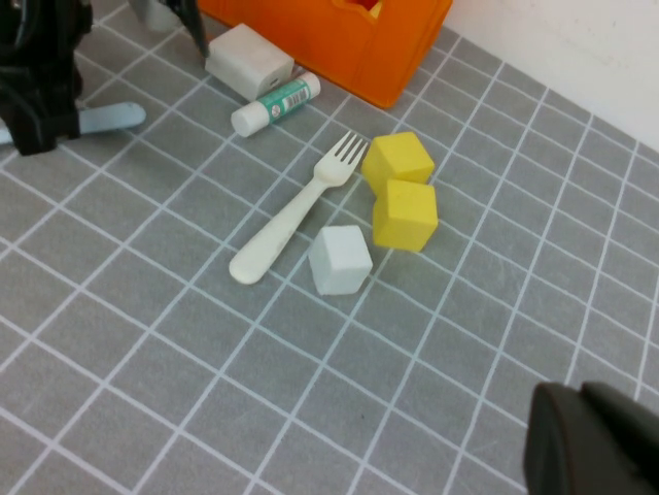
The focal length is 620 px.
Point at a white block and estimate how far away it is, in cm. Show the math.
Location: (243, 59)
Endpoints: (214, 39), (278, 85)
Span in the image = sqrt((278 - 214)^2 + (85 - 39)^2) = 79 px
True span ≈ 5.8 cm
Distance = focal length * true span / span in the image = 620 * 5.8 / 79 = 45.5 cm
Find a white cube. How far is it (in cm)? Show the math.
Location: (340, 258)
Endpoints: (340, 226), (340, 294)
Span in the image = 294 - 226 = 68 px
True span ≈ 4.4 cm
Distance = focal length * true span / span in the image = 620 * 4.4 / 68 = 40.1 cm
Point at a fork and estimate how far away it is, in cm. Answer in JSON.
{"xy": [248, 267], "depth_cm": 39.0}
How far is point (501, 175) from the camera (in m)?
0.515
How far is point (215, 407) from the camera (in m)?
0.345
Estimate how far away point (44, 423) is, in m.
0.319
